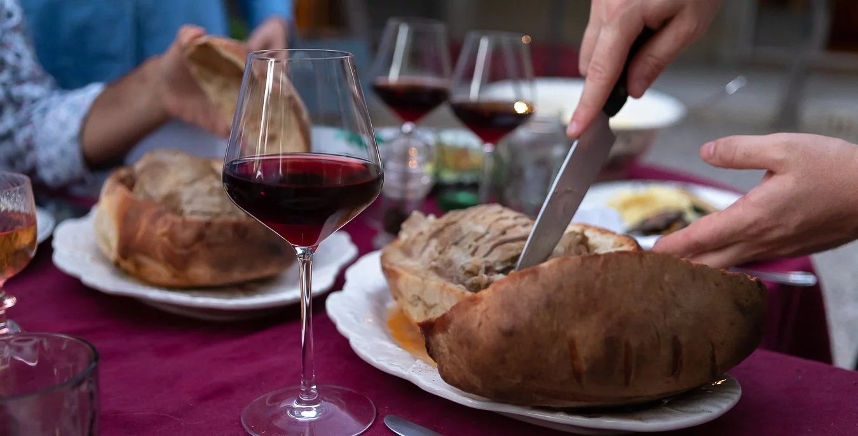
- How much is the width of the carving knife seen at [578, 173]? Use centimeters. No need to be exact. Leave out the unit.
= 3
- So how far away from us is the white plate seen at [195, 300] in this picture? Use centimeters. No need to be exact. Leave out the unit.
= 98
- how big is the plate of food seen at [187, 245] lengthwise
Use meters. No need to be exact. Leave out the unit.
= 0.26
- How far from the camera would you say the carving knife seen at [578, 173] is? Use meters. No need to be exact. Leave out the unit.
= 0.94
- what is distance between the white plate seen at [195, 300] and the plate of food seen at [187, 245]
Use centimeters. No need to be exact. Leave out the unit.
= 6
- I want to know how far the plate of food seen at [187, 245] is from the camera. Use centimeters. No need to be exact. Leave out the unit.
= 100
